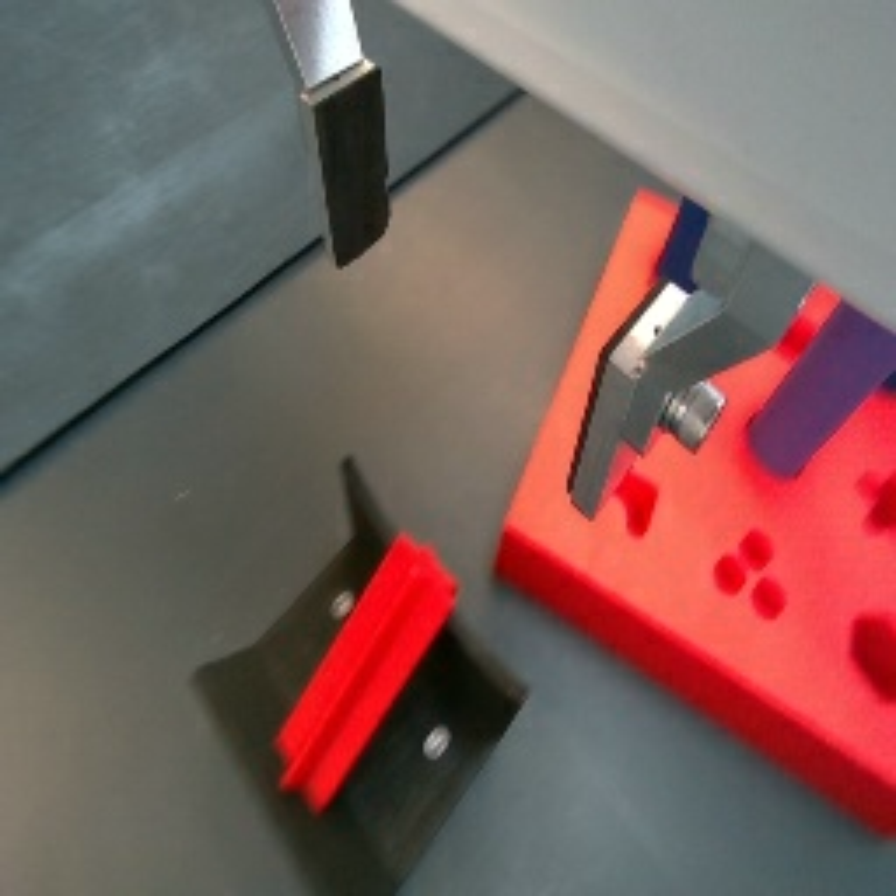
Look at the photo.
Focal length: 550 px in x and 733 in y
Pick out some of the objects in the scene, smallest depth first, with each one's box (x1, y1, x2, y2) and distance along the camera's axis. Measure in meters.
red plastic block: [276, 536, 455, 812]; 0.234 m
purple cylinder peg: [749, 304, 896, 480]; 0.243 m
red plastic block: [497, 192, 896, 833]; 0.285 m

